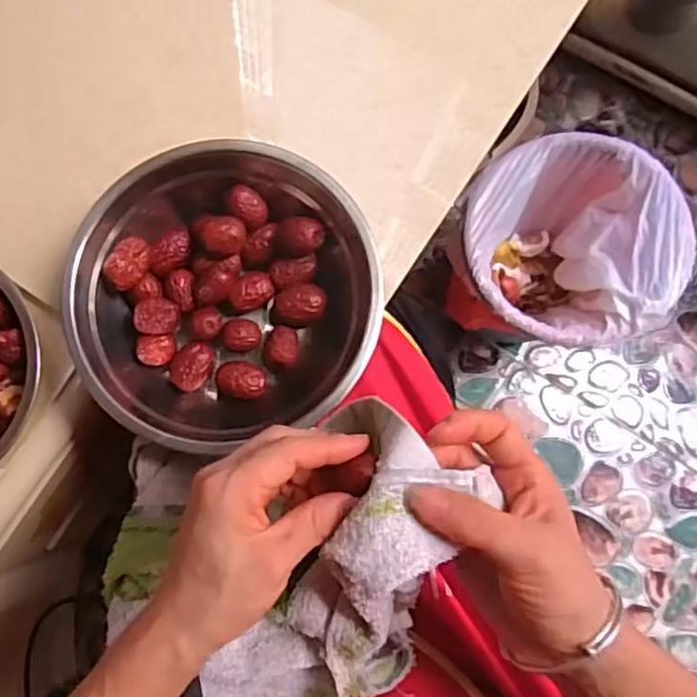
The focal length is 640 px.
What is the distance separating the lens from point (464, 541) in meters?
0.29

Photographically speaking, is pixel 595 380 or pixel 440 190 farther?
pixel 595 380

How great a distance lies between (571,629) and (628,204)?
54.2cm

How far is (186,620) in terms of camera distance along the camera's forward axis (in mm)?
273

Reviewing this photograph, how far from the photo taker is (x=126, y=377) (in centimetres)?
41.1

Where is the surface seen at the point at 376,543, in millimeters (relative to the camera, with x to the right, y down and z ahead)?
(9, 86, 285)

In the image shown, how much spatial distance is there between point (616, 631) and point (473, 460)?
89 mm

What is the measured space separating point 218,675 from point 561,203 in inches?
25.02

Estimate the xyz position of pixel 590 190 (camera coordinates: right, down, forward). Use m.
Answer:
(0.246, -0.168, 0.756)

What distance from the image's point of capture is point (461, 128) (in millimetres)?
480

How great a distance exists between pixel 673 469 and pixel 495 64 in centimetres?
59.9

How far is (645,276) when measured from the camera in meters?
0.69

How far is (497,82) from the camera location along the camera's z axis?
0.49 meters

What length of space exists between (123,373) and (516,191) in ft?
1.49

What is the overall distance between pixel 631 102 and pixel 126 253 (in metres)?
0.80

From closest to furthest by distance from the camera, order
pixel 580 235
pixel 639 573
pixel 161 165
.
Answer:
pixel 161 165 → pixel 580 235 → pixel 639 573

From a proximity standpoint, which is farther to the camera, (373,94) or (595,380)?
(595,380)

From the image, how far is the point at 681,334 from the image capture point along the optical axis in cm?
90.9

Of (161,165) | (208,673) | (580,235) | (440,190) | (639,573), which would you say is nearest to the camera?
(208,673)

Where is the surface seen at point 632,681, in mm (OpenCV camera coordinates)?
(114, 141, 291)

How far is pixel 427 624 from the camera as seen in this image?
1.413 feet

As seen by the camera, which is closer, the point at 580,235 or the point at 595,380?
the point at 580,235

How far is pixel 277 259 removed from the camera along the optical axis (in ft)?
1.39
